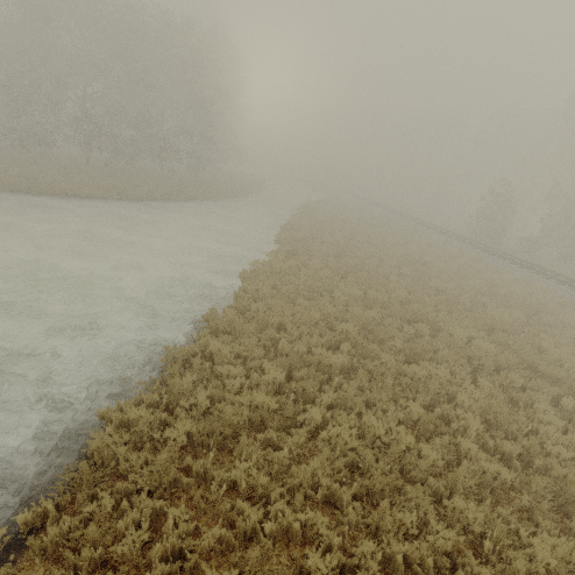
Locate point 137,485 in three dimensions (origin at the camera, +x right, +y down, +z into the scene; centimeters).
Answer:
(-203, 270, 497)

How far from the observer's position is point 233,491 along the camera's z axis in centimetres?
558

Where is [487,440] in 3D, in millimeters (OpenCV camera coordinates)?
(4006, 3081, 7282)

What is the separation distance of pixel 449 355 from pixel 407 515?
5920 mm

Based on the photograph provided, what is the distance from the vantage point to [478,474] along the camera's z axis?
249 inches

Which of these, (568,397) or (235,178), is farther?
(235,178)

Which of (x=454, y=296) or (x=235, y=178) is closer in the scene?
(x=454, y=296)

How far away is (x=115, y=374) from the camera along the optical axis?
8044 millimetres

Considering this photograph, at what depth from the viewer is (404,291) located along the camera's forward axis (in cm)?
1553

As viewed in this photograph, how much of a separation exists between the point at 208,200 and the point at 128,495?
29780 mm

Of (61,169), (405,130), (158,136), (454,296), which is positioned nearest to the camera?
(454,296)

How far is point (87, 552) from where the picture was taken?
162 inches

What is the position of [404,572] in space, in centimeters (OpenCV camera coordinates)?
(157, 383, 481)

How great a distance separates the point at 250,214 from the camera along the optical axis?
30.6 m

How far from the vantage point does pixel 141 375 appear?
8065 mm

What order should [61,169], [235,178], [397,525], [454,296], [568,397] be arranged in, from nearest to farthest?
[397,525], [568,397], [454,296], [61,169], [235,178]

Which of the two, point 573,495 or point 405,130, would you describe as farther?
point 405,130

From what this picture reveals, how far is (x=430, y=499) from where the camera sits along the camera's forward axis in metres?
5.79

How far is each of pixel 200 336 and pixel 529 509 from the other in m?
7.56
